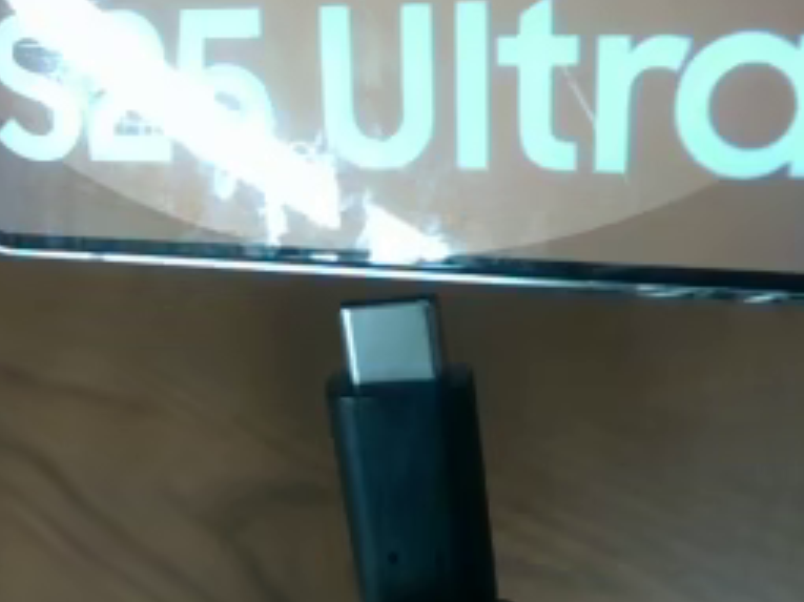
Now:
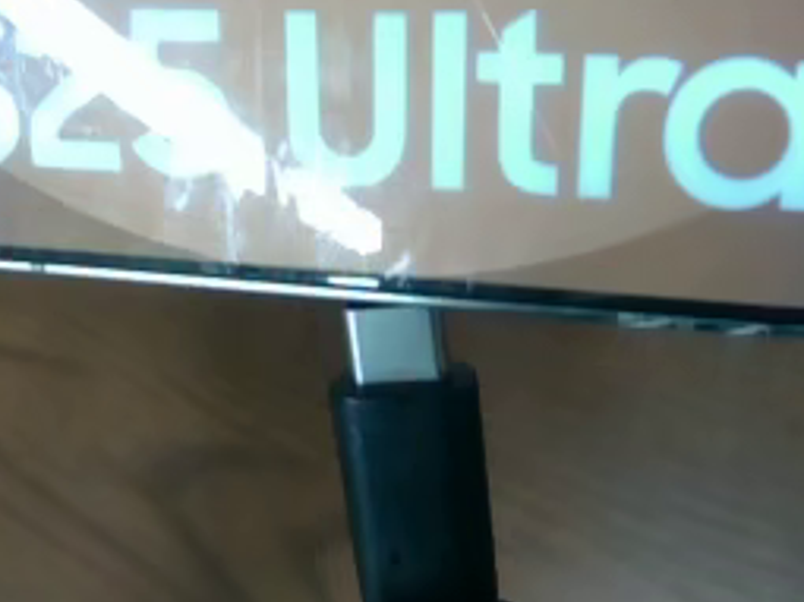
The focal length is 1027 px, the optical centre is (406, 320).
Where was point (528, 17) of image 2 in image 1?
[544, 2]
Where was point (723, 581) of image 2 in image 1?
out of view
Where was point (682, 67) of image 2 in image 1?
[691, 44]
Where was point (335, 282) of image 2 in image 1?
[368, 261]
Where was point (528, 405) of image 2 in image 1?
[591, 437]
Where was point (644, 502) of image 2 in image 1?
[711, 535]
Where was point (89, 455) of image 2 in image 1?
[159, 492]
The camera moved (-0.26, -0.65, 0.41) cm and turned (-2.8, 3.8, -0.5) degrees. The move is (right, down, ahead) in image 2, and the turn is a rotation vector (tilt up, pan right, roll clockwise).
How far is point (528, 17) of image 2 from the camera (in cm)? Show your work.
Same point in image 1: (544, 2)
Lens distortion: small
Corrected for the turn = (544, 2) rotated by (2.8, -3.8, 0.5) degrees = (480, -51)
Disparity in y = -51 − 17 = -68 px
Pixels from centre = -51 − 320 = -371 px
Depth = (focal length × move down − pixels from centre × move ahead) ÷ disparity = (1027 × (-0.65) − (-371) × 0.41) ÷ (-68) = (-667.55 − (-152.11)) ÷ (-68) = -515.44 ÷ (-68) = 7.6 cm
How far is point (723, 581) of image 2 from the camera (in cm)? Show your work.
Same point in image 1: out of view, so can't triangulate
Estimated depth ≈ 35.4 cm
